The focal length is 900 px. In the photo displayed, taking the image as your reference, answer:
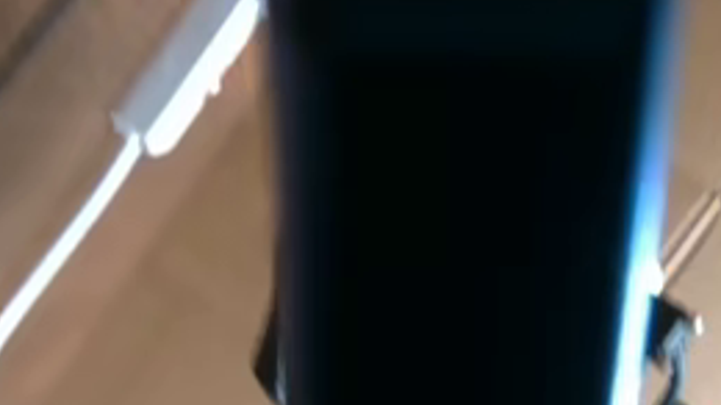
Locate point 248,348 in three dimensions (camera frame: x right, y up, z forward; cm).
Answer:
(-11.4, -15.1, 94.6)

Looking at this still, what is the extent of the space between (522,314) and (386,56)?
0.016 m

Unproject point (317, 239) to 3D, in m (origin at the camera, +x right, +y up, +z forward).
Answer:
(-0.002, -0.002, 0.050)

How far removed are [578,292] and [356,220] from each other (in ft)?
0.042

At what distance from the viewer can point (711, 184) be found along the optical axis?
2.998 feet

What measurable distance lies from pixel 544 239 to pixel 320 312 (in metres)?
0.013

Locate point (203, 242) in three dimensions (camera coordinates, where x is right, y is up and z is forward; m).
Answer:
(-0.157, -0.042, 0.938)

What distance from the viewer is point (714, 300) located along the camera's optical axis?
0.921m

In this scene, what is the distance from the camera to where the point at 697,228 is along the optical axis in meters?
0.917

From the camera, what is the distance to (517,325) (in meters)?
0.050

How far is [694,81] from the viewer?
35.76 inches

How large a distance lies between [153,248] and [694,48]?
0.588m

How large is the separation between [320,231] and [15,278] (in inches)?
20.30

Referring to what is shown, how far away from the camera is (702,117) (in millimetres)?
910

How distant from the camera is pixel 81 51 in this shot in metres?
0.393

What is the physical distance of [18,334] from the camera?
62.8 cm

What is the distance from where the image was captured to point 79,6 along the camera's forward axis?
361 millimetres

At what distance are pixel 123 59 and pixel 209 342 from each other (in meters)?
0.540
